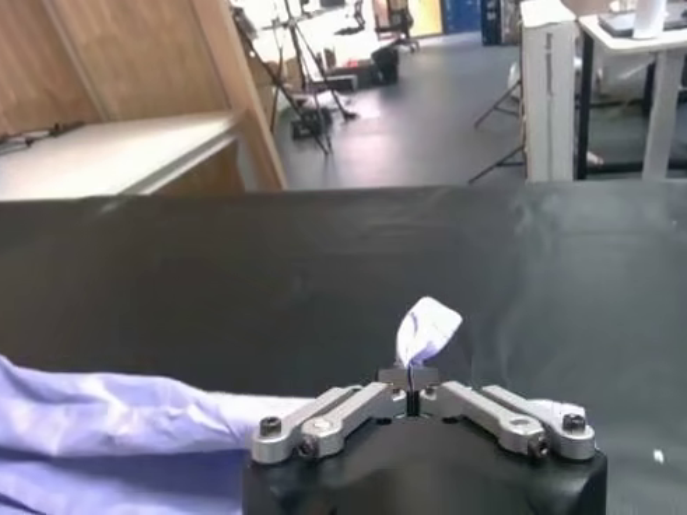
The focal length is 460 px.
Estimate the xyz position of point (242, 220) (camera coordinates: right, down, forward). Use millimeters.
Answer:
(-137, -51, 648)

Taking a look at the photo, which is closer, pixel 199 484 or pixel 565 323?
pixel 199 484

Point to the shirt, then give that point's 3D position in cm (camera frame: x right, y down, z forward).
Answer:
(74, 419), at (-18.7, 11.3, 33.6)

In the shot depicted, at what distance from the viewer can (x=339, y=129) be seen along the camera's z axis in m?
3.890

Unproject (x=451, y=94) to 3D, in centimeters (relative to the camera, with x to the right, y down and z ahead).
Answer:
(97.3, -146.5, 408.4)

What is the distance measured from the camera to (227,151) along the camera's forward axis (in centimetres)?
132.5

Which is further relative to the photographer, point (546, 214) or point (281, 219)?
point (281, 219)

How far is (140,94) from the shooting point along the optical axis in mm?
1663

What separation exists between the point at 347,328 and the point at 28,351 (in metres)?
0.337

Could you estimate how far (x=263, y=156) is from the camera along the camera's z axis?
1306mm

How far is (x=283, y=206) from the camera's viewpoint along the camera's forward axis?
2.168 ft

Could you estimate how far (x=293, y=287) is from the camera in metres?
0.483

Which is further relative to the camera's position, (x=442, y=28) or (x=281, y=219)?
(x=442, y=28)

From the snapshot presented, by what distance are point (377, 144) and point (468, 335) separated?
3165 mm

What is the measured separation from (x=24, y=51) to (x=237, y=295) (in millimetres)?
1798

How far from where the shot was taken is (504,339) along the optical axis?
352 mm

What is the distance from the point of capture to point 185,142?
3.771 ft

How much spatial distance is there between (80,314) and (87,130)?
47.06 inches
